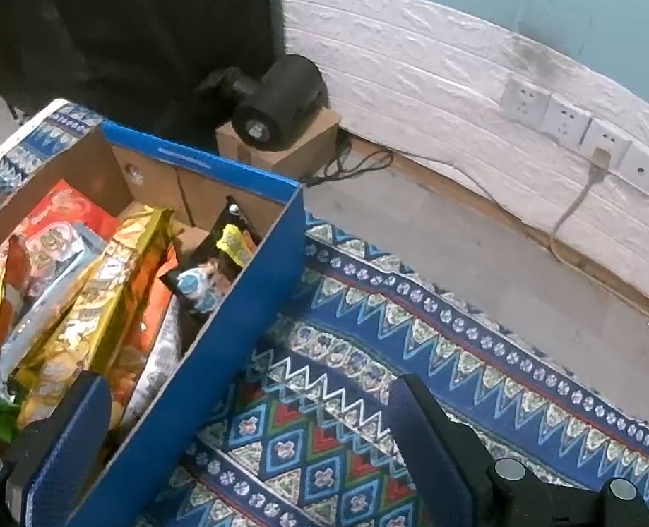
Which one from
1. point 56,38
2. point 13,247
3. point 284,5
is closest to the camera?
point 13,247

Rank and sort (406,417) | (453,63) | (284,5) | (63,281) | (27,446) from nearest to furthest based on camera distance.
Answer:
(27,446) < (406,417) < (63,281) < (453,63) < (284,5)

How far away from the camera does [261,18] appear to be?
0.811m

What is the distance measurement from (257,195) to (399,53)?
2.015 feet

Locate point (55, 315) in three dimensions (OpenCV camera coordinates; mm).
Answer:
(-189, 38, 265)

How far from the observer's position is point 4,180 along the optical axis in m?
0.466

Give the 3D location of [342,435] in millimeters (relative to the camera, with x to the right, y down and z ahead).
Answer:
(16, 128, 308)

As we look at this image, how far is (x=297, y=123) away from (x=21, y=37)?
0.572 metres

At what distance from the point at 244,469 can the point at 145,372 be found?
0.101m

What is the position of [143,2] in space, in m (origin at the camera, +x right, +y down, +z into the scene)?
(-0.273, -0.427, 0.567)

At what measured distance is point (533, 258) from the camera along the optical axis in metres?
0.876

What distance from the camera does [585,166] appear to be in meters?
0.713

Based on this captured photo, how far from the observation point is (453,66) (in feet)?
2.442

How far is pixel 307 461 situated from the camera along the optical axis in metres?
0.294

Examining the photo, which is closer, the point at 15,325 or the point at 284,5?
the point at 15,325

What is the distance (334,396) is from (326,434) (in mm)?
30

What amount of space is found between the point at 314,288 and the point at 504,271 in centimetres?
61.0

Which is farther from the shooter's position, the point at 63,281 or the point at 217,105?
the point at 217,105

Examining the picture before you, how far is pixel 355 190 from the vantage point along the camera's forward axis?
97.0 centimetres

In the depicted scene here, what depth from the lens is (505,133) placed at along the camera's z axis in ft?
2.567

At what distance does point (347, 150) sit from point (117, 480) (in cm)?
93.0

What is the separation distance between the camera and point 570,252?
0.860m

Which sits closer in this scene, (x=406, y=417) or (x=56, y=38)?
(x=406, y=417)
